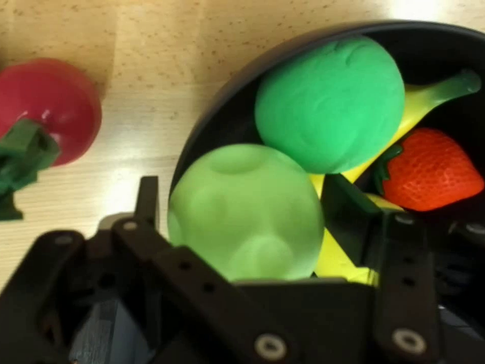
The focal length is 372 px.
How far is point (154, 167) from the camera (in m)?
0.23
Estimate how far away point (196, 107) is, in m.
0.21
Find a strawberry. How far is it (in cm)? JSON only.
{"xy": [433, 170], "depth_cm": 19.0}
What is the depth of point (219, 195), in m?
0.14
